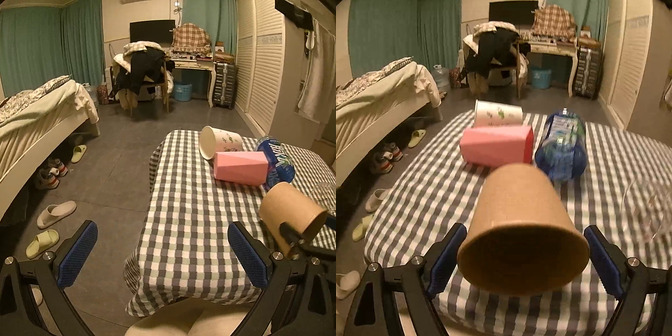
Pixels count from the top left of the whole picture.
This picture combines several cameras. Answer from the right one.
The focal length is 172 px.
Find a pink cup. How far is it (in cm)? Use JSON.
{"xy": [498, 148], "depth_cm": 21.4}
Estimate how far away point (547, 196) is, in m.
0.108
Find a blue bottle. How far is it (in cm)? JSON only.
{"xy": [562, 145], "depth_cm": 19.0}
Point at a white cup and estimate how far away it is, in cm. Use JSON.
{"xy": [498, 114], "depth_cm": 26.6}
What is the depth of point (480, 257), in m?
0.112
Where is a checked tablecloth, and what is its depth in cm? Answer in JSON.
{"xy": [623, 159], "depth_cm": 28.6}
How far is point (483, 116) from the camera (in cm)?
25.8
